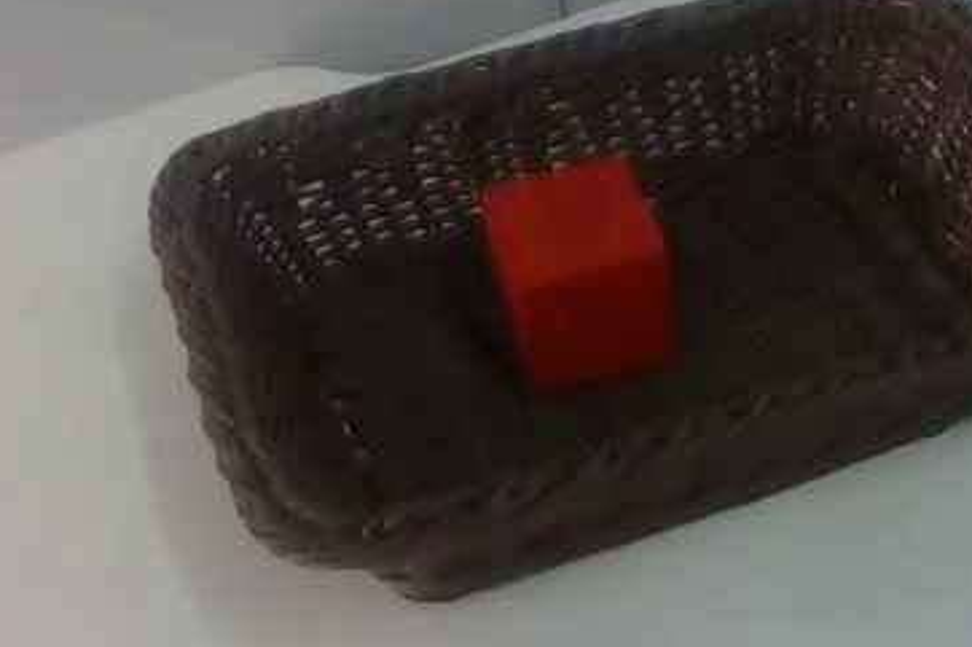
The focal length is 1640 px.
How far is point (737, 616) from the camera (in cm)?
50.9
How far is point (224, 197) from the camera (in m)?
0.544
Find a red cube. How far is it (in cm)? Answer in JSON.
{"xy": [573, 234], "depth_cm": 51.6}
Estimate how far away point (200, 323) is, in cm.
49.4
